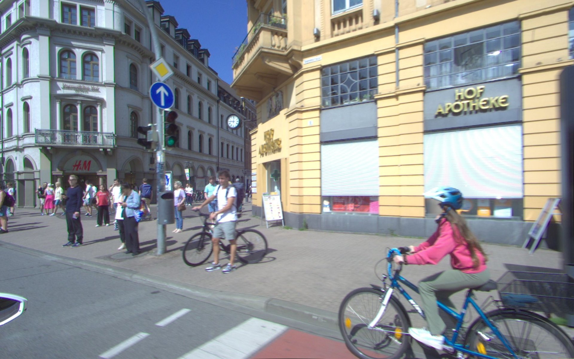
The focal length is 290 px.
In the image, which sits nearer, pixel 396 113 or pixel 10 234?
pixel 396 113

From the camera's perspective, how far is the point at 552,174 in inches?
253

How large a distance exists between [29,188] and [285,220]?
23283mm

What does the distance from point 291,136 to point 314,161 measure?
1249 mm

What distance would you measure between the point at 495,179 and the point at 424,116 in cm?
222

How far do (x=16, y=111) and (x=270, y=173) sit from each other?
22.8 m

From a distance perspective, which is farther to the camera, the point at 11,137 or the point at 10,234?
the point at 11,137

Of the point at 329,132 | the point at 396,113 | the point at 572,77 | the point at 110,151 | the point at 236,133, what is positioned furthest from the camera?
the point at 236,133

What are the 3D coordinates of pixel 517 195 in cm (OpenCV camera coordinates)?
(540, 25, 688)

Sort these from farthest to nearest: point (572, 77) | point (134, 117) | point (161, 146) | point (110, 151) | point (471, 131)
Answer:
point (134, 117)
point (110, 151)
point (471, 131)
point (161, 146)
point (572, 77)

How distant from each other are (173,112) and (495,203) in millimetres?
8261

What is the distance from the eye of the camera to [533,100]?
660 cm

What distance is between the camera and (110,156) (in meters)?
22.8

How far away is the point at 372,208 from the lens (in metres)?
8.80

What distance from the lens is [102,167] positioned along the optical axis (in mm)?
22686

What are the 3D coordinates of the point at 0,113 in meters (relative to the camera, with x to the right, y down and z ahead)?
(-24.53, -5.86, 25.06)

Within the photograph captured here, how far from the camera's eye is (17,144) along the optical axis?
2271 centimetres

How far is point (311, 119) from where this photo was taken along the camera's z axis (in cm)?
955

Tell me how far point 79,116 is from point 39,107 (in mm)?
2570

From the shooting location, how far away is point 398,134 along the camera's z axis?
814 centimetres

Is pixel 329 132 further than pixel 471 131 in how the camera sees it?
Yes

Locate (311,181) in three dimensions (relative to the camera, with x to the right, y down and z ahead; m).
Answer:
(0.77, -0.10, 9.58)

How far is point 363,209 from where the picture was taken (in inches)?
356
